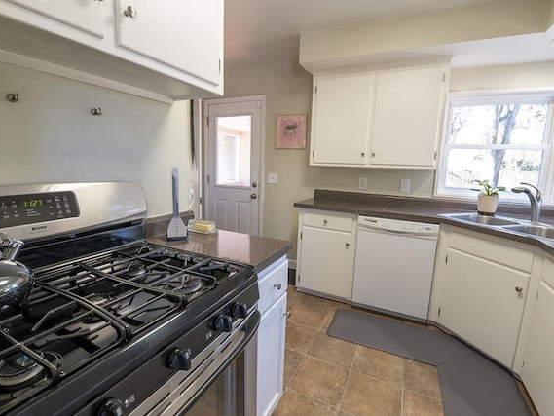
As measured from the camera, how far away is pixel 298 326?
7.25ft

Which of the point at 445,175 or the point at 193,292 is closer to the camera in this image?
the point at 193,292

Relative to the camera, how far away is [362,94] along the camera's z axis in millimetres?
2424

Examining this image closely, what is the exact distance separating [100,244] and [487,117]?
2.94 meters

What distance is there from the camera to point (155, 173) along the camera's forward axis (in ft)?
4.59

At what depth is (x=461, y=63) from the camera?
2.28 m

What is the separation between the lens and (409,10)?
1.98m

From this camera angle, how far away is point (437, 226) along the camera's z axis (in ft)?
6.89

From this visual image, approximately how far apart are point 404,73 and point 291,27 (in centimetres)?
98

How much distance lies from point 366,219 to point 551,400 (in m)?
1.40

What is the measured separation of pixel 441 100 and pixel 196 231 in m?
2.07

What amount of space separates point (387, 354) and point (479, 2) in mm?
2397

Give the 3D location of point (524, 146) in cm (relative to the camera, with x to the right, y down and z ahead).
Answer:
(202, -50, 229)

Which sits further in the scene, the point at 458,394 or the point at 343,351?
the point at 343,351

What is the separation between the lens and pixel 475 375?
1.72m

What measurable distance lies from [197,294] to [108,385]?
28cm

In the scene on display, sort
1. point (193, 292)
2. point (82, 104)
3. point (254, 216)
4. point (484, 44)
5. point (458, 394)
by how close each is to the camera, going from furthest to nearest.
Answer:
point (254, 216) → point (484, 44) → point (458, 394) → point (82, 104) → point (193, 292)

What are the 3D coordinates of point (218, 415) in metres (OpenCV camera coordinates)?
(-0.18, 0.64, 0.89)

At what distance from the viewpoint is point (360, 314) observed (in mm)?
2390

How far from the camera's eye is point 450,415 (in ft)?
4.77

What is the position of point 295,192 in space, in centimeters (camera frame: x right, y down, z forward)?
(21, -17, 318)

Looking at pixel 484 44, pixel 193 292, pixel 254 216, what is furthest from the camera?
pixel 254 216

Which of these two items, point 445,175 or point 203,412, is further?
point 445,175
